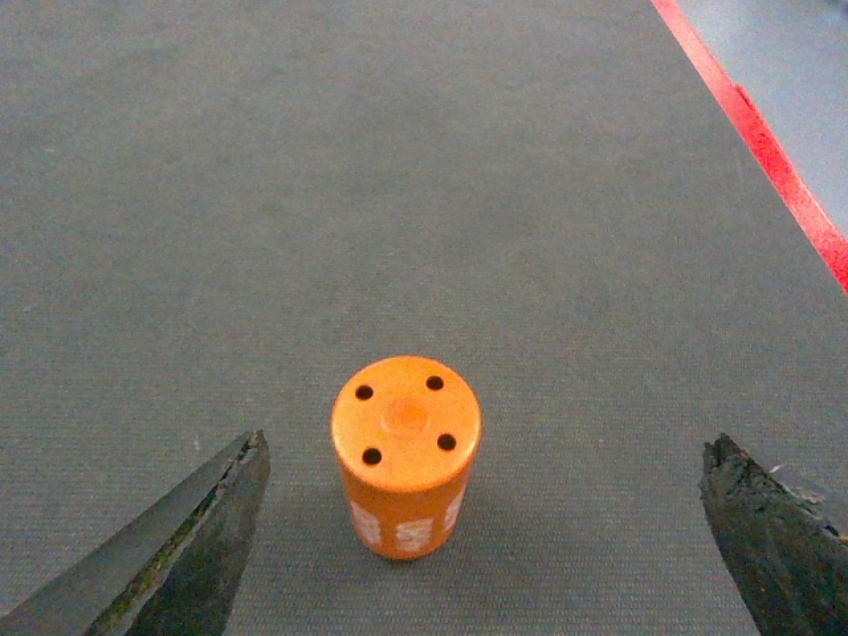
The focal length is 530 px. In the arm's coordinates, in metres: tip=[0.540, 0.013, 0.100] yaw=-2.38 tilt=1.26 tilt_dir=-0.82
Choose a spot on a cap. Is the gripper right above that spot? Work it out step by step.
Cap: pixel (404, 455)
Spot straight below the gripper: (443, 620)
Offset right in the picture ≈ -0.015 m
Offset up in the picture ≈ 0.022 m
Picture right, in the arm's axes = (cos(yaw), sin(yaw)) = (cos(-2.38), sin(-2.38)) = (-0.724, -0.690)
Picture up, in the arm's axes = (-sin(yaw), cos(yaw)) = (0.690, -0.724)
Move = offset right · picture right + offset up · picture up = -0.015 · (-0.724, -0.690) + 0.022 · (0.690, -0.724) = (0.026, -0.006) m
New position = tip + move = (0.540, 0.013) + (0.026, -0.006) = (0.566, 0.007) m
Length of the move = √(0.026² + (-0.006)²) = 0.027 m
Lined up (within 0.02 m)? 0.027 ≥ 0.02, so no
